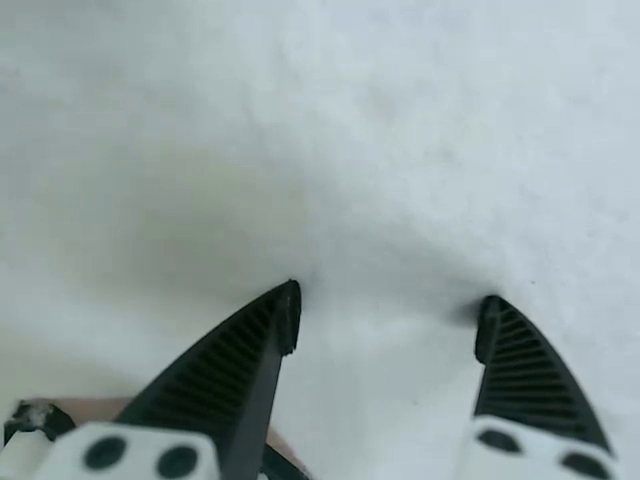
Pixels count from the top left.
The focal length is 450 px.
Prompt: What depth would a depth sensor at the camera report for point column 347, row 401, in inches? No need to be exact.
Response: Point column 347, row 401 sits about 6 inches away.

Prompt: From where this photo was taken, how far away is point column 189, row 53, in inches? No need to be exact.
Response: Roughly 4 inches from the viewpoint.

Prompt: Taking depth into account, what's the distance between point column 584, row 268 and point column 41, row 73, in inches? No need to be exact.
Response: My estimate is 5 inches.

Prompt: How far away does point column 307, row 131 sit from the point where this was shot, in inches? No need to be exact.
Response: 4 inches, roughly.

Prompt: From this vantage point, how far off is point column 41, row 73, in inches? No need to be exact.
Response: I'd say 4 inches.

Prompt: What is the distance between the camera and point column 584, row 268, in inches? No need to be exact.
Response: The camera is 4 inches from point column 584, row 268.

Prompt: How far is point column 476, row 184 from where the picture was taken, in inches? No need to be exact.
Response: It's 4 inches away.

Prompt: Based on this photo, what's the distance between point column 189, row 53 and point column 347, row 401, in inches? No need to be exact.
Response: Best guess: 4 inches.

